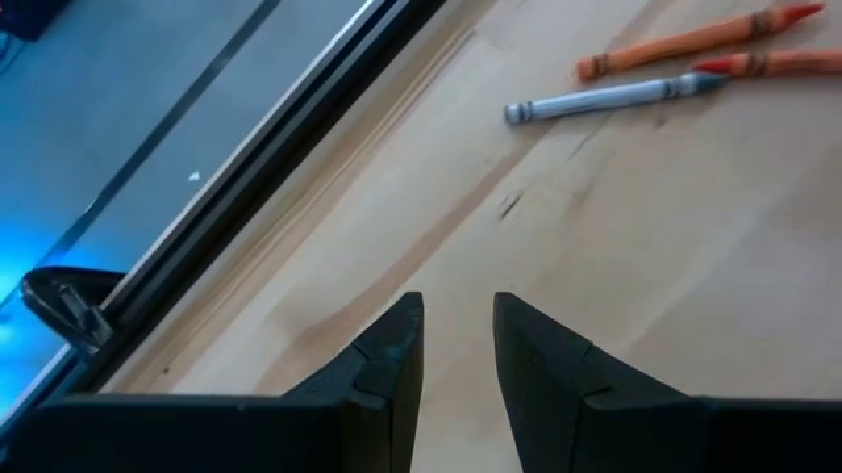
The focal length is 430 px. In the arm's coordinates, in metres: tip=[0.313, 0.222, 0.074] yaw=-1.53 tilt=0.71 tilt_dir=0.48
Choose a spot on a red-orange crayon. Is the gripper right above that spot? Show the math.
Red-orange crayon: pixel (767, 21)
Going straight down, the gripper lands at: (513, 335)
Gap right in the image ≈ 0.112 m
Gap up in the image ≈ 0.121 m
Image right, in the arm's axes = (cos(yaw), sin(yaw)) = (cos(-1.53), sin(-1.53)) = (0.041, -0.999)
Image up, in the arm's axes = (-sin(yaw), cos(yaw)) = (0.999, 0.041)
Move = gap right * image right + gap up * image up = 0.112 * (0.041, -0.999) + 0.121 * (0.999, 0.041) = (0.125, -0.107) m
Target = tip + move = (0.313, 0.222) + (0.125, -0.107) = (0.438, 0.115) m
Length of the move = sqrt(0.125^2 + (-0.107)^2) = 0.165 m
Lined up (within 0.02 m)? 0.165 >= 0.02, so no
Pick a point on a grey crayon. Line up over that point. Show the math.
Grey crayon: pixel (697, 83)
Going straight down, the gripper lands at: (513, 335)
Gap right in the image ≈ 0.084 m
Gap up in the image ≈ 0.100 m
Image right, in the arm's axes = (cos(yaw), sin(yaw)) = (cos(-1.53), sin(-1.53)) = (0.041, -0.999)
Image up, in the arm's axes = (-sin(yaw), cos(yaw)) = (0.999, 0.041)
Move = gap right * image right + gap up * image up = 0.084 * (0.041, -0.999) + 0.100 * (0.999, 0.041) = (0.103, -0.080) m
Target = tip + move = (0.313, 0.222) + (0.103, -0.080) = (0.416, 0.142) m
Length of the move = sqrt(0.103^2 + (-0.080)^2) = 0.130 m
Lined up before the move (within 0.02 m)? 0.130 >= 0.02, so no
